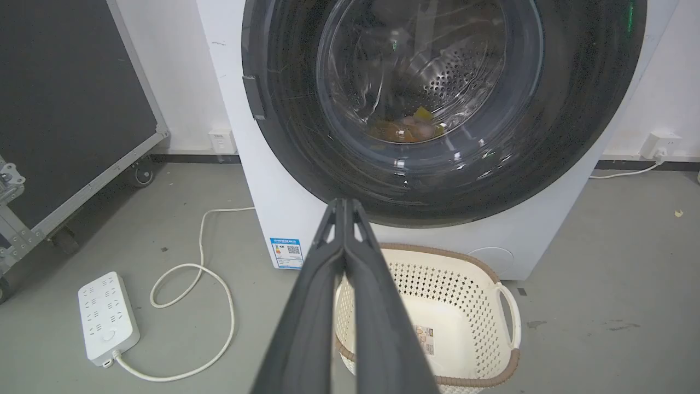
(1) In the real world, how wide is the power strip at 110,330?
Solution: 11.1 centimeters
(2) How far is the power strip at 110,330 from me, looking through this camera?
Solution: 56.4 centimeters
